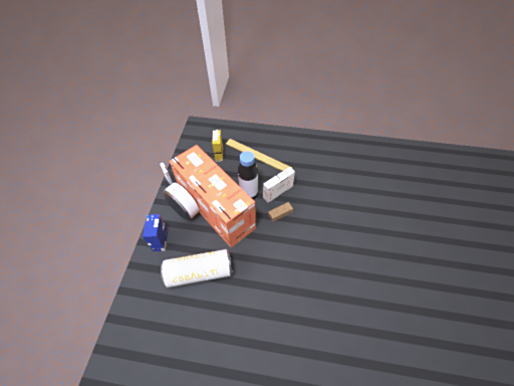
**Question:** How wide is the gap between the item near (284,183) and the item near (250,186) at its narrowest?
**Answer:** Approximately 1.5 cm.

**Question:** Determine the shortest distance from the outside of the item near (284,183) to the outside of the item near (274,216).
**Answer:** Approximately 2.9 cm.

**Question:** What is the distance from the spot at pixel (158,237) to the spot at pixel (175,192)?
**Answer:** Approximately 9.9 cm.

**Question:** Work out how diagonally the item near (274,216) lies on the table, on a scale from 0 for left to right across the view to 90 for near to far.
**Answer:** Approximately 29°.

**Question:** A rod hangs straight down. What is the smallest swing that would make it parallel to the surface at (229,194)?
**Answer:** Approximately 90°.

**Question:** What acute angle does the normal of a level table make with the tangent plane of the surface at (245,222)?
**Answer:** Approximately 0°.

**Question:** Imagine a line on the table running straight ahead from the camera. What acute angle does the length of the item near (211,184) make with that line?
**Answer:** Approximately 40°.

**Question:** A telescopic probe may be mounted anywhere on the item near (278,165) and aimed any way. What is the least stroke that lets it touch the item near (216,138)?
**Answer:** Approximately 1.5 cm.

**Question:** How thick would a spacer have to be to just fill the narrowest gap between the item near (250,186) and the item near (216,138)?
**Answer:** Approximately 10.1 cm.

